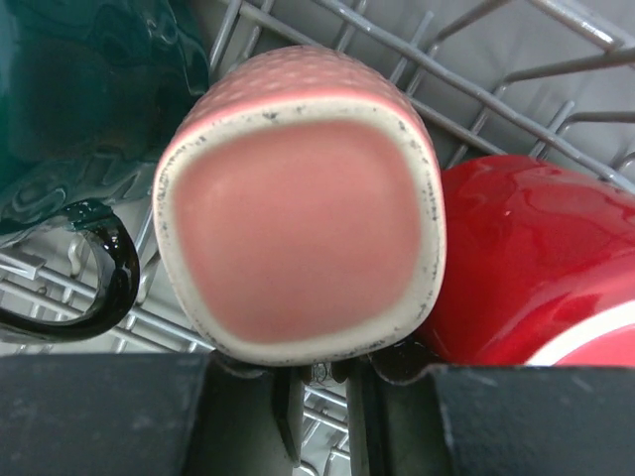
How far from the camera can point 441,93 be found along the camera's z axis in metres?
0.139

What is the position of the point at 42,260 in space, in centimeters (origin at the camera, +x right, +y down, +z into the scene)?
(-11.7, 0.9, 16.0)

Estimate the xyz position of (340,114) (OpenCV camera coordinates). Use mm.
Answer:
(3, -21, 64)

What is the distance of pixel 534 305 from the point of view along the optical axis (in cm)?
7.1

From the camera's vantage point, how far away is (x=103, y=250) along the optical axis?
0.396ft

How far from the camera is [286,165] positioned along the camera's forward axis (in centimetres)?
6.7

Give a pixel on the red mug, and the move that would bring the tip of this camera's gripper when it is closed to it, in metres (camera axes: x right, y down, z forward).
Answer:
[536, 258], offset (0.042, -0.015, -0.071)

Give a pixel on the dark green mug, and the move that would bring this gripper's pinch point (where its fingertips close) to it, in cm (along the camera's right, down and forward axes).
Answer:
[80,110], offset (-4.5, -4.3, -7.9)

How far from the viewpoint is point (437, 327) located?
88 millimetres

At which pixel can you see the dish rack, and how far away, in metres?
(476,89), 0.136 metres

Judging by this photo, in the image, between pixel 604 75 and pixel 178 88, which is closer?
pixel 178 88

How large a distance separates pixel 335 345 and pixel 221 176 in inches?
1.55

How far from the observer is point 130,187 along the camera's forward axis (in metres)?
0.108

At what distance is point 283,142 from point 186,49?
6.5 centimetres

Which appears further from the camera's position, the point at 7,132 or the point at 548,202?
the point at 548,202

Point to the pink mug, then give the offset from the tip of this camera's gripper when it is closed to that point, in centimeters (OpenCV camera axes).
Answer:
(299, 223), offset (-0.5, -2.2, -7.9)

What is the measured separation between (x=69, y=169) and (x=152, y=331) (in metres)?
0.115

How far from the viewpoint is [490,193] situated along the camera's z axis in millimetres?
107

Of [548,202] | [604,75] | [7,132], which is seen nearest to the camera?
[7,132]

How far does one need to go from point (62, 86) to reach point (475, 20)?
120 millimetres

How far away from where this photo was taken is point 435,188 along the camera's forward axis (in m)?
0.069
